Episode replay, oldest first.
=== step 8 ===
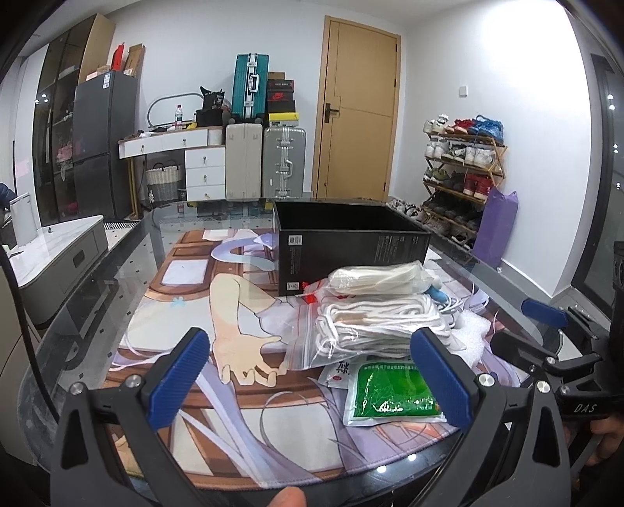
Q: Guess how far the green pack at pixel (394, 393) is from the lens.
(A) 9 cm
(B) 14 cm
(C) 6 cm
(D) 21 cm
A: B
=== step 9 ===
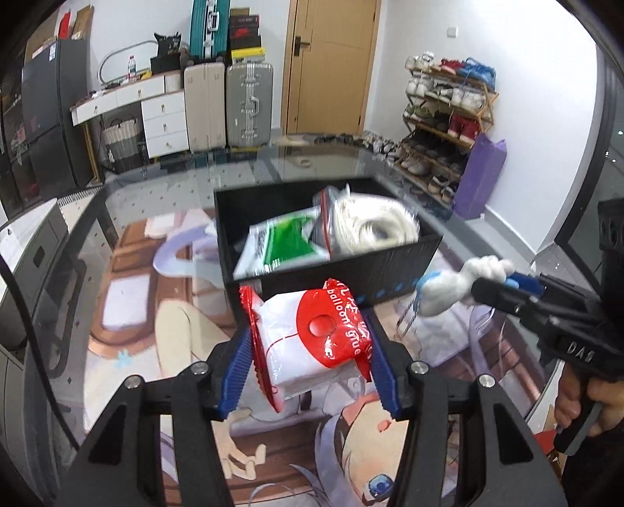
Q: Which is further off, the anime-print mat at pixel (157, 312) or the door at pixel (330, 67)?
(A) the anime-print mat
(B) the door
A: B
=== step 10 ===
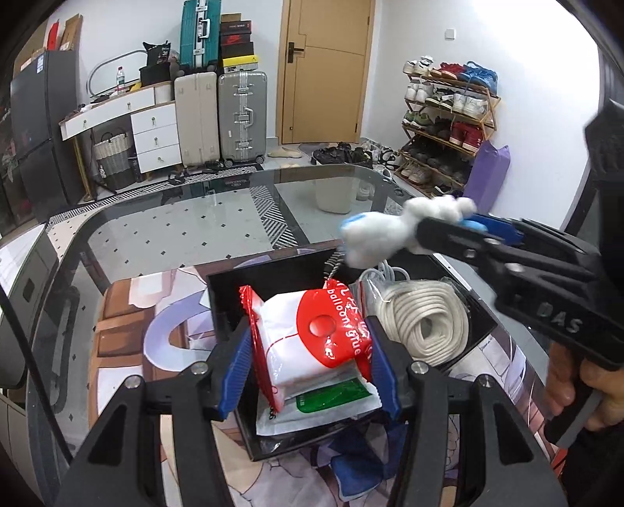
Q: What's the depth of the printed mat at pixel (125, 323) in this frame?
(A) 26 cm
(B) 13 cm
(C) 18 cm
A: C
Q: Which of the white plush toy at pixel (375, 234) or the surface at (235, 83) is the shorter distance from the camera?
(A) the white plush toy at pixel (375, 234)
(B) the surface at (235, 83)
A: A
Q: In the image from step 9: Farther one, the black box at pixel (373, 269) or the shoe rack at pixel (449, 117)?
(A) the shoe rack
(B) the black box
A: A
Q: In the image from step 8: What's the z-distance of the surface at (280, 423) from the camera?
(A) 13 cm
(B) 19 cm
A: A
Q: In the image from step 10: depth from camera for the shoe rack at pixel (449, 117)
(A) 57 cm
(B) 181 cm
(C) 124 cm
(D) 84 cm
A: C
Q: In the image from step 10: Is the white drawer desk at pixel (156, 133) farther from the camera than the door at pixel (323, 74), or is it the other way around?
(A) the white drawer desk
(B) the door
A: B
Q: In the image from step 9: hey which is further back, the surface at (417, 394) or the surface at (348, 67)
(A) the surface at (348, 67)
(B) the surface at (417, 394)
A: A
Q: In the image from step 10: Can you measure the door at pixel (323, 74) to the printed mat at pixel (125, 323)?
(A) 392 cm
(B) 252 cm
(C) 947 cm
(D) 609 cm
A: B
